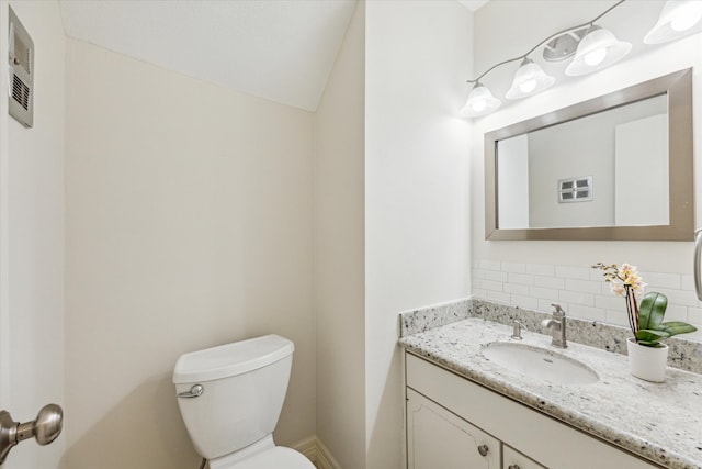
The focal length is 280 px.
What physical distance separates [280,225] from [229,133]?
0.50 meters

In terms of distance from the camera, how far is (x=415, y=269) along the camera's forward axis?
131 centimetres

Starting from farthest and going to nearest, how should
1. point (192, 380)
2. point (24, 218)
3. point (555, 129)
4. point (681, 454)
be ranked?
point (555, 129)
point (192, 380)
point (24, 218)
point (681, 454)

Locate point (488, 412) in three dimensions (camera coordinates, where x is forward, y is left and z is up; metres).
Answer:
(0.92, -0.45, -0.58)

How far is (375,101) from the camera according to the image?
1.18m

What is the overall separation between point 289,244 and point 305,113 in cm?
73

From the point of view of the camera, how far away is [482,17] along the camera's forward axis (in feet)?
5.09

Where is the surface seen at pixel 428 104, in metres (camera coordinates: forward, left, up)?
(1.37, -0.38, 0.63)

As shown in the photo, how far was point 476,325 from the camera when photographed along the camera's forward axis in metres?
1.41

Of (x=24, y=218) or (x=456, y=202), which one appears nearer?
(x=24, y=218)

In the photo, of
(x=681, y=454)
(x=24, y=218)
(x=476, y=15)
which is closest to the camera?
(x=681, y=454)

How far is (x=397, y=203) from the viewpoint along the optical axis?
1.25m

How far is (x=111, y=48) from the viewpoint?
3.58ft

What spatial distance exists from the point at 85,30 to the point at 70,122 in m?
0.34

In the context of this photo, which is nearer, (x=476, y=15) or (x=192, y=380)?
(x=192, y=380)

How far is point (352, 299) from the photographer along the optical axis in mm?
1237

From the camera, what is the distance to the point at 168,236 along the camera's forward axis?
1.20m

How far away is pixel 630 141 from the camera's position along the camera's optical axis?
1083 millimetres

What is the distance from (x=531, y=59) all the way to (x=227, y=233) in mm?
1589

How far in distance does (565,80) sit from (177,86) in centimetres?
169

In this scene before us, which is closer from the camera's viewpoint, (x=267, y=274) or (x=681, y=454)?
(x=681, y=454)

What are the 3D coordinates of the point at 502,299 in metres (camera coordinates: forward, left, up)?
(1.45, -0.78, -0.33)

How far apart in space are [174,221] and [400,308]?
1.06 metres
